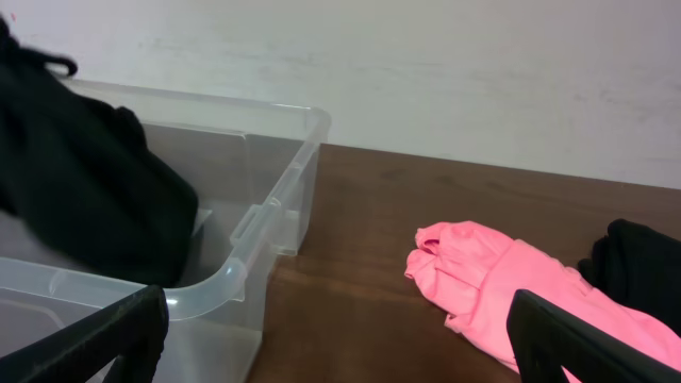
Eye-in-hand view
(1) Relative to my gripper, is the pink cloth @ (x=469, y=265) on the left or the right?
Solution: Right!
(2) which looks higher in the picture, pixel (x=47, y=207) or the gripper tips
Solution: Pixel (x=47, y=207) is higher in the picture.
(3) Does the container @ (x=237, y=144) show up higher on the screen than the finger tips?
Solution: Yes.
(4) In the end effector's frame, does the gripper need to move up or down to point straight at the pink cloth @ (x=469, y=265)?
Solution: It's down in the gripper's frame.
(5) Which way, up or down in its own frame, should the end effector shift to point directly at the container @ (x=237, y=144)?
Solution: Move the gripper down.
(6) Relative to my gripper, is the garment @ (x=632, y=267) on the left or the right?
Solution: Right!
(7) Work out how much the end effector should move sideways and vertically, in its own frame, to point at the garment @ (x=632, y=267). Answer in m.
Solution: You'd move 0.269 m right and 0.123 m down.
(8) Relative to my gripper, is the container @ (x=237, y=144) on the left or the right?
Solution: Left!
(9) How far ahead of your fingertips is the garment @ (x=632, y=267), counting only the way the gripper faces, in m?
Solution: Approx. 0.185 m.
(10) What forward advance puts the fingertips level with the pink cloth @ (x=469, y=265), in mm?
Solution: 175 mm or so.
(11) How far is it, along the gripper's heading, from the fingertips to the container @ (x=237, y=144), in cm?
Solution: Around 31.0 cm to go.
